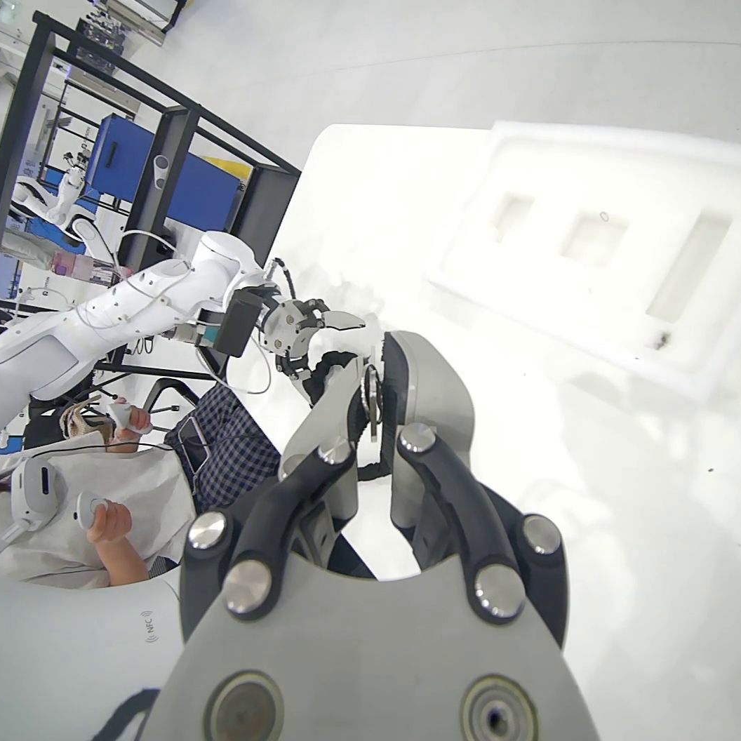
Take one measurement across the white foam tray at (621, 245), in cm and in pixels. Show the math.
Physical size ≈ 20.3 cm
Opposite edges: (576, 348), (667, 137)
Size in pixels = sqrt((667 - 576)^2 + (348 - 137)^2) = 230 px
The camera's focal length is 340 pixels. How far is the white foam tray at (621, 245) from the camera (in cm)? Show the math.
Depth = focal length * physical size / size in pixels = 340 * 20.3 / 230 = 30.0 cm
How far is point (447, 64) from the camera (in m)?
1.227
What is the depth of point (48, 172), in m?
3.448
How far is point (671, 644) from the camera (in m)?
0.254
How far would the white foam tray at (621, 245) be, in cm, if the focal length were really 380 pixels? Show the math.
Depth = focal length * physical size / size in pixels = 380 * 20.3 / 230 = 33.5 cm
